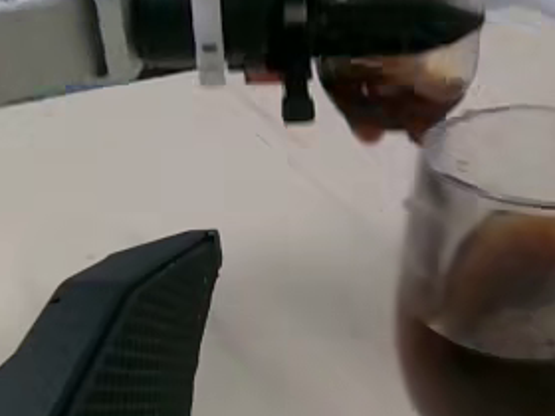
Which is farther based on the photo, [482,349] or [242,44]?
[242,44]

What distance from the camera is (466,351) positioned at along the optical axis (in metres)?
0.183

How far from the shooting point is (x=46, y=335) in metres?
0.074

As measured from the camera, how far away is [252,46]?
1.005 ft

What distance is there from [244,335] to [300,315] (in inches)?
1.18

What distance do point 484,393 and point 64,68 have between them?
0.203 metres

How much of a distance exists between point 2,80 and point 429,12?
0.533 feet

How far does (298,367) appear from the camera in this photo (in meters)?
0.369

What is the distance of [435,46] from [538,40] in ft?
1.566

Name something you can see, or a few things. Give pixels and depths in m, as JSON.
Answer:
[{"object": "bottle", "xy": [397, 92], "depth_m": 0.324}, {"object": "dark brown drink", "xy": [526, 387], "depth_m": 0.177}]

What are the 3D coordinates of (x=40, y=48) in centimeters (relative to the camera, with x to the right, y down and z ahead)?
(-8.4, -5.8, 29.7)

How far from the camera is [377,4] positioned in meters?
0.303

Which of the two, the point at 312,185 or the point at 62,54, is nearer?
the point at 62,54

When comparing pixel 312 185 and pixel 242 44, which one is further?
pixel 312 185

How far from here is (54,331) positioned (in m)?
0.074

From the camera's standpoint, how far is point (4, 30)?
0.287 metres

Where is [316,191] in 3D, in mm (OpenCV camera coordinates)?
(26, -11, 512)

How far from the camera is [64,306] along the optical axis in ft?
0.257
